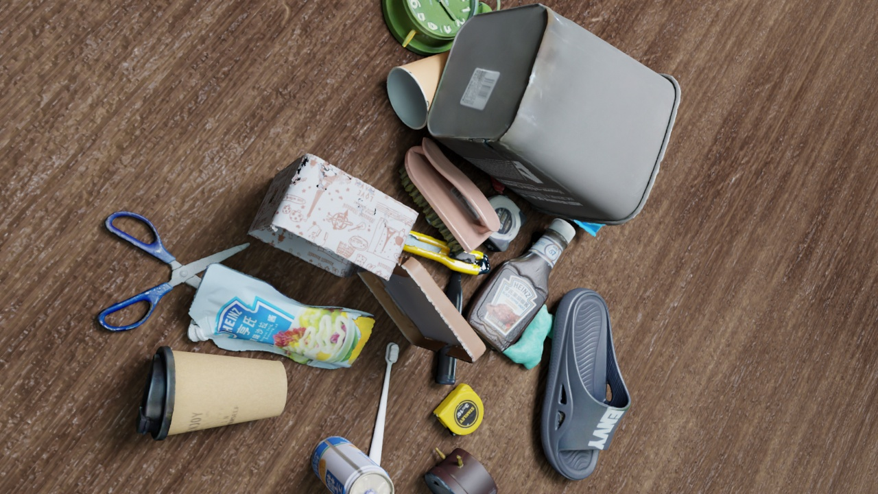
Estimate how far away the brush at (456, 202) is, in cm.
77.1
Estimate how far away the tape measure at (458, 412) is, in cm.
81.1
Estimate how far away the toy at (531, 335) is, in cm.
86.5
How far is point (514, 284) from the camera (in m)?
0.813
